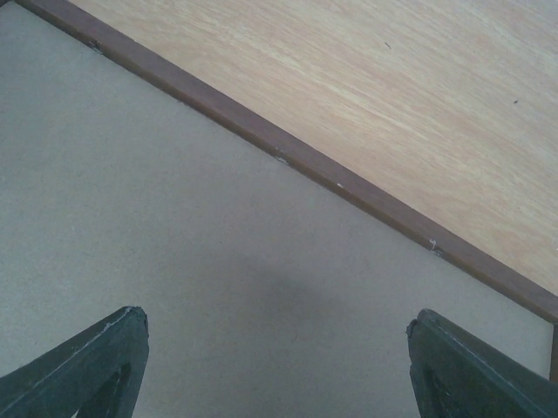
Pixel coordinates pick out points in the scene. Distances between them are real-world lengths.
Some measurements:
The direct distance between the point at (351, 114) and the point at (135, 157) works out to 15 centimetres.
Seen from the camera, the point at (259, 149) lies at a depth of 22 centimetres.
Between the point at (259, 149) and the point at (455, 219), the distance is 15 centimetres.
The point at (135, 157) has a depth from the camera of 20 centimetres.
